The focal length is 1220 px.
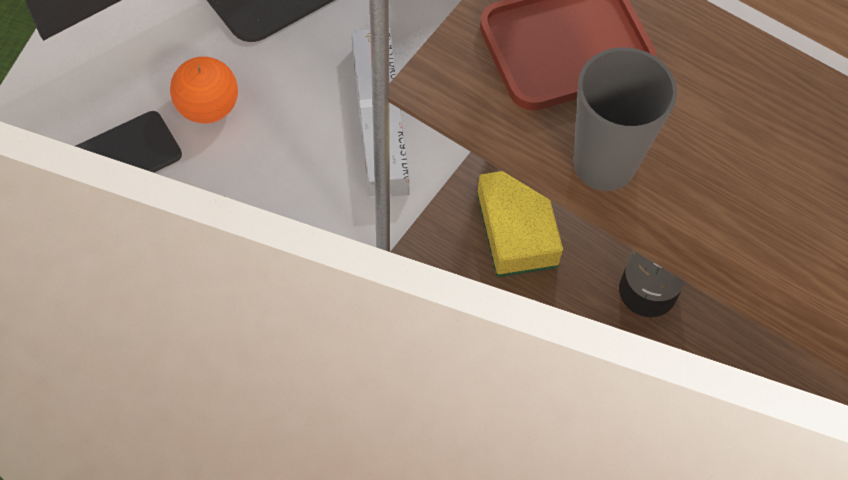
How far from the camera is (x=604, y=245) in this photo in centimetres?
126.4

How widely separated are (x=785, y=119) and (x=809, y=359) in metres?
0.331

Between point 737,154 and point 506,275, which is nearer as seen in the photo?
point 737,154

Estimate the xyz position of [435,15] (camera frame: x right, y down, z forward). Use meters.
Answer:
(0.013, -0.258, 1.402)

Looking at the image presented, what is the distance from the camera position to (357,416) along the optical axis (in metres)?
0.896

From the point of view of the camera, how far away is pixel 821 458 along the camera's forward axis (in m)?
0.668

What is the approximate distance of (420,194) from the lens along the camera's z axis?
4.244 ft

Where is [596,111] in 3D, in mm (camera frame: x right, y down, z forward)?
(132, -98, 930)

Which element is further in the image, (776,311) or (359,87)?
(359,87)

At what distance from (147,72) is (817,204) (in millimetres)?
757

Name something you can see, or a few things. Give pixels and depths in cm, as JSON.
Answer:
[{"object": "cup", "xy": [624, 101], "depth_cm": 92.1}, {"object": "sponge", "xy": [518, 225], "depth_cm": 122.6}]

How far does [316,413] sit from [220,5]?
63.0 centimetres

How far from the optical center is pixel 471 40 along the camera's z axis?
1.006 m

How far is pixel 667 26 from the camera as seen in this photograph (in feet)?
3.336

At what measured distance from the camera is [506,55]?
3.267 feet

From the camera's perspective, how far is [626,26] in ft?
3.320

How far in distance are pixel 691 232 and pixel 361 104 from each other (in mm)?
481
